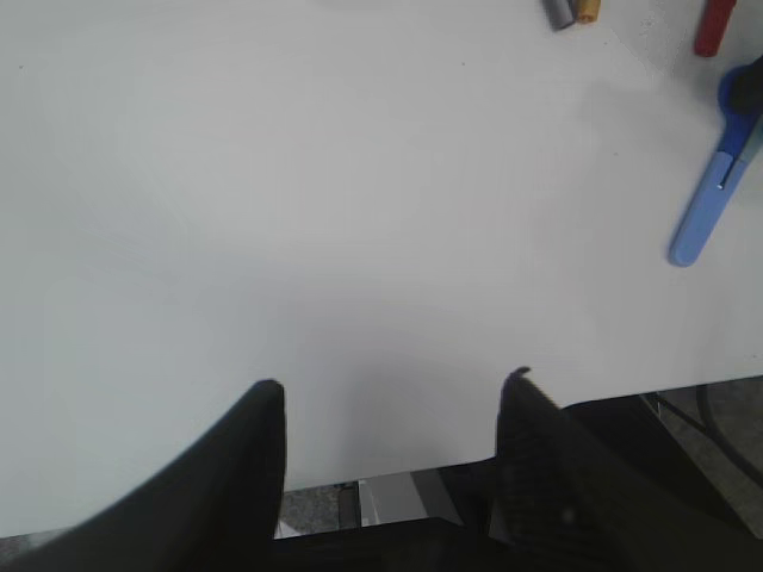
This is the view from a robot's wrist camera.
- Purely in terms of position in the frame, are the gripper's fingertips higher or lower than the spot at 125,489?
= higher
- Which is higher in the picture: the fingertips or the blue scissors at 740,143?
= the blue scissors at 740,143
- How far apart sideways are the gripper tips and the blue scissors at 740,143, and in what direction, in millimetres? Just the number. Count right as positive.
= 203
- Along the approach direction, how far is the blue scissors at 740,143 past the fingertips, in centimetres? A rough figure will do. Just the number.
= 24
